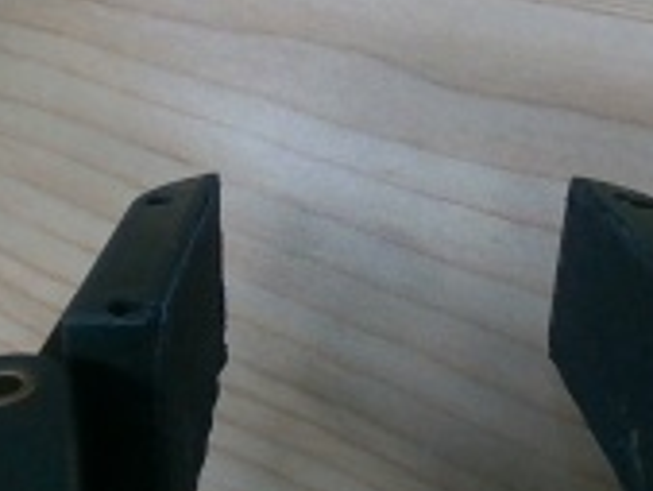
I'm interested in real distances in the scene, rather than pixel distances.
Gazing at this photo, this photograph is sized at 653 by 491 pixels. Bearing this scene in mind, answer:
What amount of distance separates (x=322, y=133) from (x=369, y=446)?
5.1 centimetres

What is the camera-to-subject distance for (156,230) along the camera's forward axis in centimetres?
8.7

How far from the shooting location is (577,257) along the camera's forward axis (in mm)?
92

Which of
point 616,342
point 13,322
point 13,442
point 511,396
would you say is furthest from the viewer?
point 13,322

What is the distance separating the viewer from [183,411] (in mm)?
80

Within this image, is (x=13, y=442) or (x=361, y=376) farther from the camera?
(x=361, y=376)

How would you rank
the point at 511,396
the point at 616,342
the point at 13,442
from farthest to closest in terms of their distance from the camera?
the point at 511,396
the point at 616,342
the point at 13,442

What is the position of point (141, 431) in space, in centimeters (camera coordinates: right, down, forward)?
(-1.6, 1.6, 7.4)

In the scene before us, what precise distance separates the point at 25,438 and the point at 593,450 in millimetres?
77

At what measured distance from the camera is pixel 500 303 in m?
0.122

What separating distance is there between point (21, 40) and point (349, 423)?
0.098 meters

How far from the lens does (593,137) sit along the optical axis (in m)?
0.128

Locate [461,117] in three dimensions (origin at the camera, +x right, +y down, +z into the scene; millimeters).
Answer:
(22, -20, 134)

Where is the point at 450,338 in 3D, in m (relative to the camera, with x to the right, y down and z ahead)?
(0.018, 0.013, 0.121)

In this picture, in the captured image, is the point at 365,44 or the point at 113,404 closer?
the point at 113,404

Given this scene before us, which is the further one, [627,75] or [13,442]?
[627,75]

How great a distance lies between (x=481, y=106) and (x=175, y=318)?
7.4cm

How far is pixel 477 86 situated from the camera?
136mm

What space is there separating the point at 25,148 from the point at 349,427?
7.8 cm

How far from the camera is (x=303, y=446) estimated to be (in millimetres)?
120

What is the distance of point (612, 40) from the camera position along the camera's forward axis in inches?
5.27

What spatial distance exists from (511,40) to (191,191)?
6.8cm

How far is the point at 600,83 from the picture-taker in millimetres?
131
